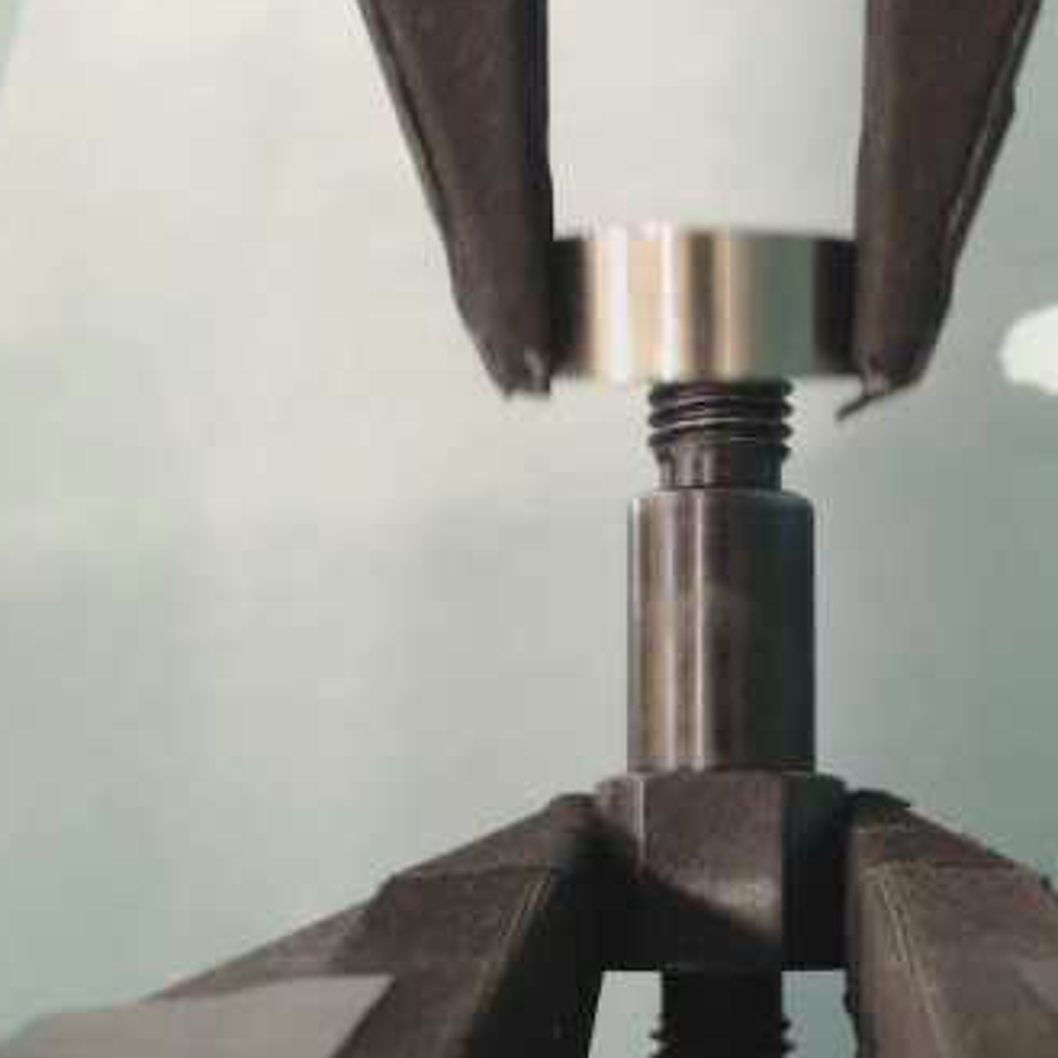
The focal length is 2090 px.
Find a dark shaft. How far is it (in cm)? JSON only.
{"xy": [721, 644], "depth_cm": 15.6}
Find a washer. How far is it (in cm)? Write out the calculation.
Position in the image: (693, 307)
Endpoints: (557, 307), (850, 307)
Apparent size = 850 - 557 = 293 px
Real size ≈ 2.2 cm
Distance from the camera = focal length * real size / apparent size = 2090 * 2.2 / 293 = 15.7 cm
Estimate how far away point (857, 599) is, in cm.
27.1
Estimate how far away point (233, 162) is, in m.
0.333
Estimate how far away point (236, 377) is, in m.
0.307
